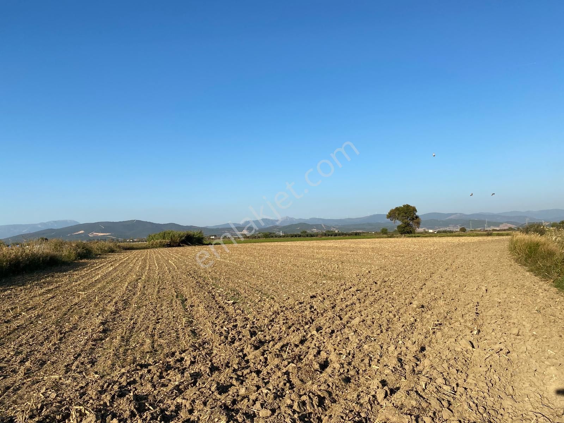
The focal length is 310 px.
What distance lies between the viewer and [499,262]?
1823 centimetres

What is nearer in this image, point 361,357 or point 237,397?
point 237,397

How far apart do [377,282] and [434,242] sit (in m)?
37.5

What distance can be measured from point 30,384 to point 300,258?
2094 cm

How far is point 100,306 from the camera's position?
30.5 feet

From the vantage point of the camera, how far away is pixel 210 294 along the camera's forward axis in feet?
35.6

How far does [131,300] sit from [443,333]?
8.95 metres

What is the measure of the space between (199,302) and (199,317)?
5.33ft

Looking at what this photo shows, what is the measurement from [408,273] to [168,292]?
1064cm

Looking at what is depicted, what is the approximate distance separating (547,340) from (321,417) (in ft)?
15.5

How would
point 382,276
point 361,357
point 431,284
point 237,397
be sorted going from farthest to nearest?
1. point 382,276
2. point 431,284
3. point 361,357
4. point 237,397

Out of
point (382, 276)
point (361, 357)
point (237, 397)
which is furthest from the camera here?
point (382, 276)

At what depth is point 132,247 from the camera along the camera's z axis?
56.8 m

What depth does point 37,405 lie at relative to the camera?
152 inches

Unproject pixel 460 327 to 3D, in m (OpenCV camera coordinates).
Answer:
(3.77, 2.45, 6.62)

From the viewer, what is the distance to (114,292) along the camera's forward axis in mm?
11555

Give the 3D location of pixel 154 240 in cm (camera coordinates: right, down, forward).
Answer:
(-2452, 568, 6050)

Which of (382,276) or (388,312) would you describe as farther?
(382,276)

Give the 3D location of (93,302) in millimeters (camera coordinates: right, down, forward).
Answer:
(-5905, 2845, 9828)

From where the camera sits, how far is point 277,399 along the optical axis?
404cm

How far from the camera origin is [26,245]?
20.6 meters

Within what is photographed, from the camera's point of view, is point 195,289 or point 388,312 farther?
point 195,289

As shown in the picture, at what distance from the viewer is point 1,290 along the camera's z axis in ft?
40.2
